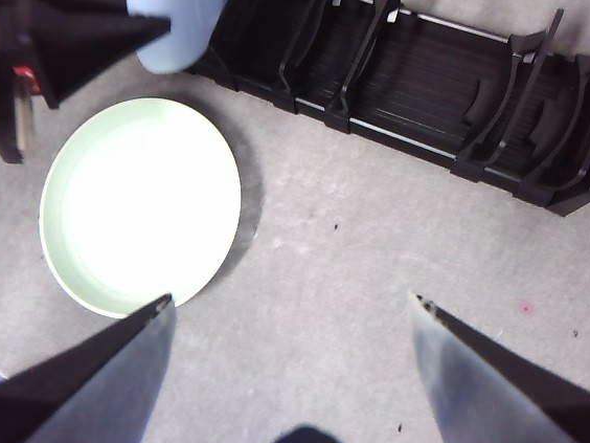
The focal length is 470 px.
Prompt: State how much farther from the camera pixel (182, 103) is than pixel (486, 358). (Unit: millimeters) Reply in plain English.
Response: The gap is 366 mm.

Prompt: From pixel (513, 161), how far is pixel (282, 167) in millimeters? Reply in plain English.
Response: Looks like 190 mm.

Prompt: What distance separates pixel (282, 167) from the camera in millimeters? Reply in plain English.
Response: Looks like 426 mm.

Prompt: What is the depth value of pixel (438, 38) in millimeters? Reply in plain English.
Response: Around 397 mm.

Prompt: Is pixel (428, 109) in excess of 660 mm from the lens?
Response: No

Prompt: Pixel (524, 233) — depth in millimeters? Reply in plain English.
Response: The depth is 369 mm.

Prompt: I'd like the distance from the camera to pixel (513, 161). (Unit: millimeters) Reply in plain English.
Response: Close to 367 mm.

